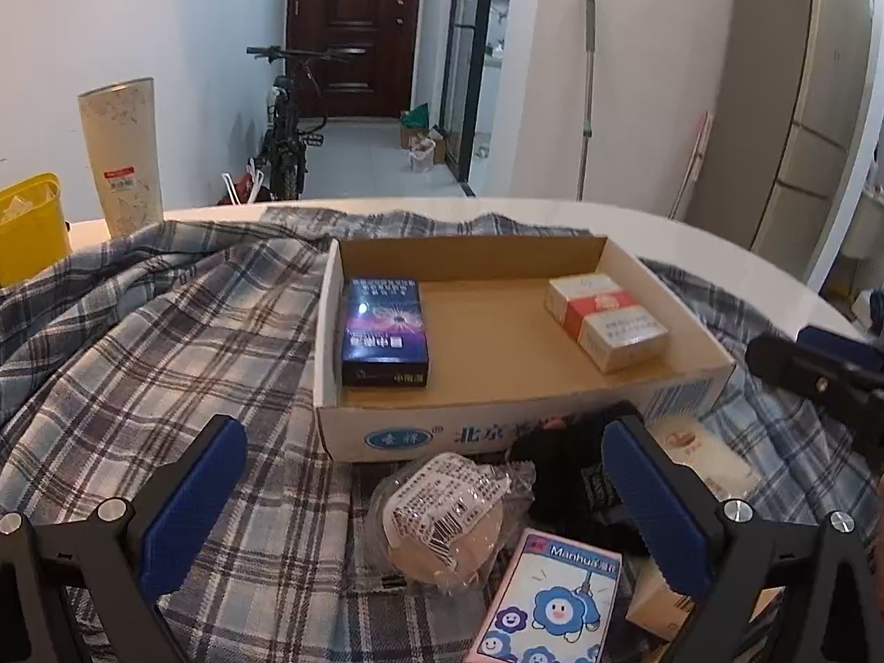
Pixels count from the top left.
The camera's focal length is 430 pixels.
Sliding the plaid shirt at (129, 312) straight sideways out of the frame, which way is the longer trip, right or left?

right

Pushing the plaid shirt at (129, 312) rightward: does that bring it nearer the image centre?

yes

